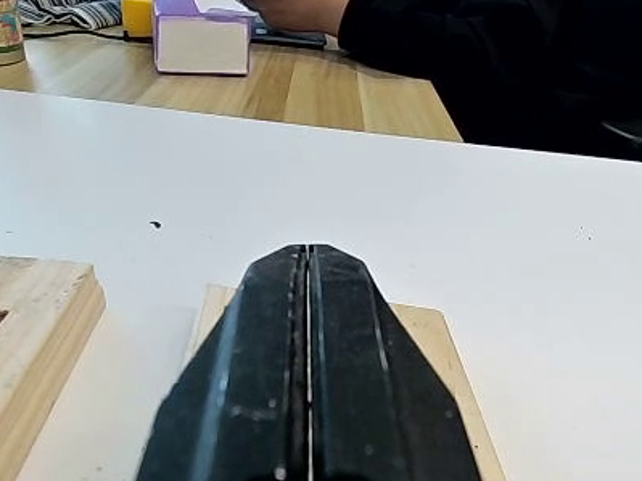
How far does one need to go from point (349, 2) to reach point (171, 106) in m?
0.320

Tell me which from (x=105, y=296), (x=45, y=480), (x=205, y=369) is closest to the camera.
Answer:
(x=205, y=369)

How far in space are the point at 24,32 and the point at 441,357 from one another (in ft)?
2.081

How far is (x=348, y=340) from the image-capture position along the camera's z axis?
0.214 feet

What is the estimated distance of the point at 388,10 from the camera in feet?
2.096

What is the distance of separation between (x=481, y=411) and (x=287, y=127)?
0.302m

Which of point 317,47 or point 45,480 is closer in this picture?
point 45,480

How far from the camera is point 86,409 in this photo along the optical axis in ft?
0.588

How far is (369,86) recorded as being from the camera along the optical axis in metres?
0.603

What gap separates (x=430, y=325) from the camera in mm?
223

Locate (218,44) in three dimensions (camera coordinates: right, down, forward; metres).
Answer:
(-0.113, -0.215, 0.534)

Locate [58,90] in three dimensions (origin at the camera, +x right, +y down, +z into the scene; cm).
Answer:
(-25.3, -14.4, 46.2)

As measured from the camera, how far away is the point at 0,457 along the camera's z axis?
0.147m

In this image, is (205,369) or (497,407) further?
(497,407)

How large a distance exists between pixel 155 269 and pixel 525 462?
0.626 ft

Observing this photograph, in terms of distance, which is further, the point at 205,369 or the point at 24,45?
the point at 24,45

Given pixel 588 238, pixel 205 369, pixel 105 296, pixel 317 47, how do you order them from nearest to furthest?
pixel 205 369 → pixel 105 296 → pixel 588 238 → pixel 317 47

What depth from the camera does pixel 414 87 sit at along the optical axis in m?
0.624

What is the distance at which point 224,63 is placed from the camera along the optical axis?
1.790 feet

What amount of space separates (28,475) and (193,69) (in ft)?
1.534

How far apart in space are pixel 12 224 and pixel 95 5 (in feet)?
1.665

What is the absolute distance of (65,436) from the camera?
0.169 metres

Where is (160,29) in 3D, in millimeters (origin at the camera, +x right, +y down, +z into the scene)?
(-169, -221, 509)
